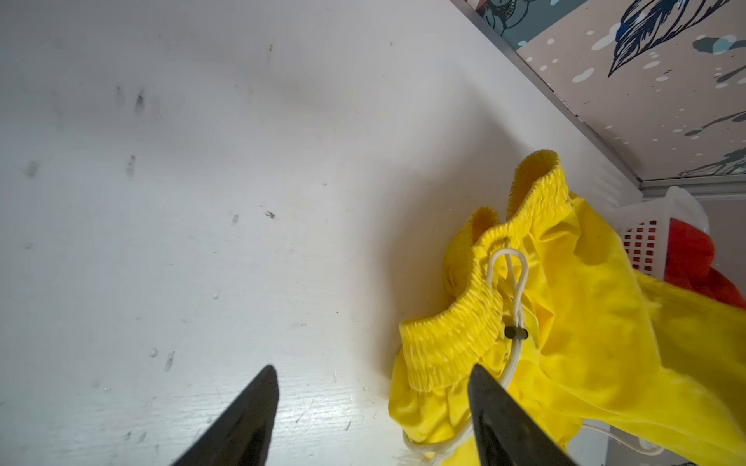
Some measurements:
Operator check: the waistband seen at (455, 343) left or right of TCP?
Should be right.

How far in the gripper's pointing direction does the waistband seen at (455, 343) lie beyond the fingertips?
Around 67 millimeters to go.

